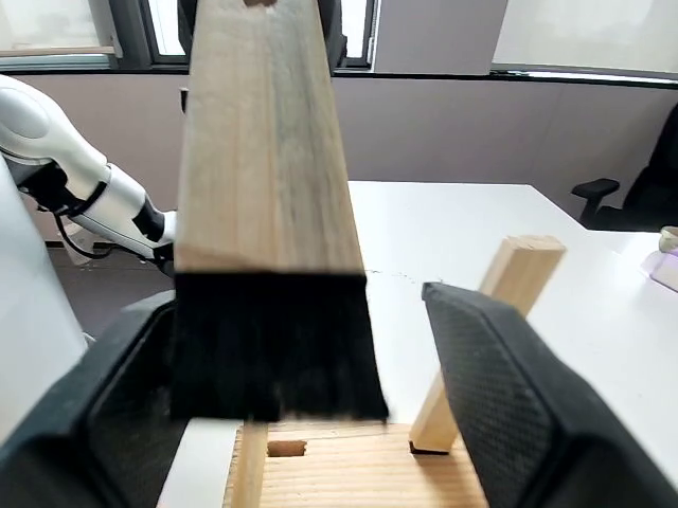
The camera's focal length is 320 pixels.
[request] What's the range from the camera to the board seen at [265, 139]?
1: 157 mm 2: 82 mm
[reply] 2
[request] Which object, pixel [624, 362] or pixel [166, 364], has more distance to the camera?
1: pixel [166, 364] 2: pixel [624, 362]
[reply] 2
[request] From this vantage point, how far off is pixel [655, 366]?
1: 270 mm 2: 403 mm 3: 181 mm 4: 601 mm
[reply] 2
